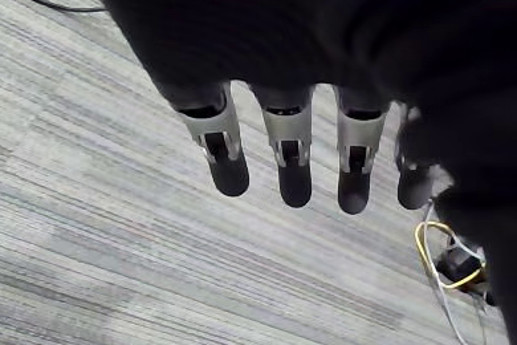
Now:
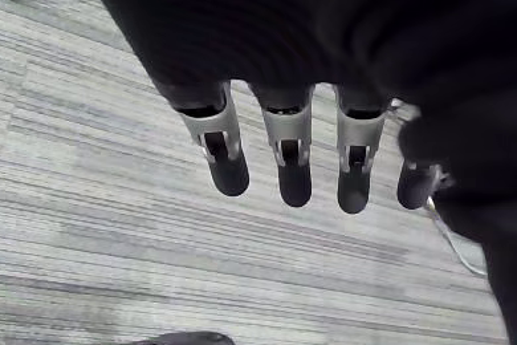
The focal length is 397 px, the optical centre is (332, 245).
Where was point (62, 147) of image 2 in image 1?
[77, 154]
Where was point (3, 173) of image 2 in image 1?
[12, 168]
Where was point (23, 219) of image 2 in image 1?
[19, 216]
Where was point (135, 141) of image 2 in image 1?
[150, 160]
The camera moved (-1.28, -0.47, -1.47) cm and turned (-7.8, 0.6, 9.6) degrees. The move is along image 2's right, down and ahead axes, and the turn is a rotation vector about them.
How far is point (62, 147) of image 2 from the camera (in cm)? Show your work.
Match in image 1: (77, 154)
Lens distortion: small
With the camera's turn undone = (77, 154) rotated by (7.8, -0.6, -9.6) degrees = (45, 141)
Disparity in x = 45 - 62 = -17 px
Pixels from centre = 45 - 332 = -287 px
Depth = (focal length · move right - pixels from centre · move ahead) / disparity = (397 · (-1.28) - (-287) · (-1.47)) / (-17) = (-508.16 - 421.89) / (-17) = -930.05 / (-17) = 54.7 cm
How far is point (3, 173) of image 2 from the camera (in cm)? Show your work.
Match in image 1: (12, 168)
Lens distortion: small
With the camera's turn undone = (12, 168) rotated by (7.8, -0.6, -9.6) degrees = (-17, 167)
Disparity in x = -17 - 3 = -20 px
Pixels from centre = -17 - 332 = -349 px
Depth = (focal length · move right - pixels from centre · move ahead) / disparity = (397 · (-1.28) - (-349) · (-1.47)) / (-20) = (-508.16 - 513.03) / (-20) = -1021.19 / (-20) = 51.1 cm
